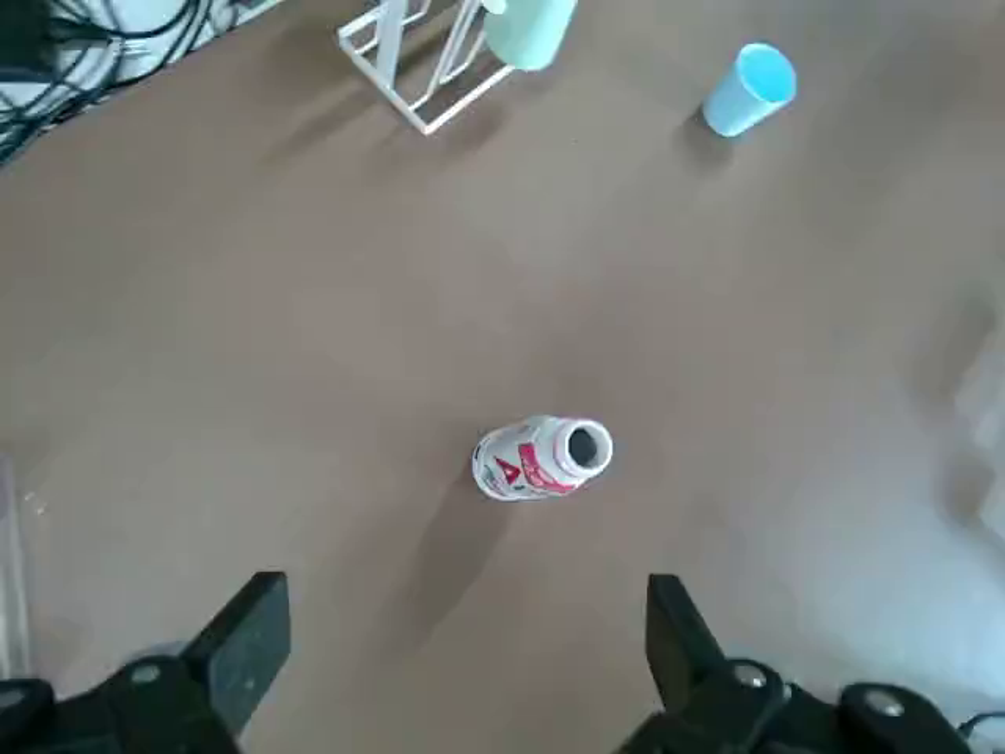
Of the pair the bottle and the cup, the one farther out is the cup.
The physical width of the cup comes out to 0.071 metres.
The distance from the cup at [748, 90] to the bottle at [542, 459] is 0.511 metres.
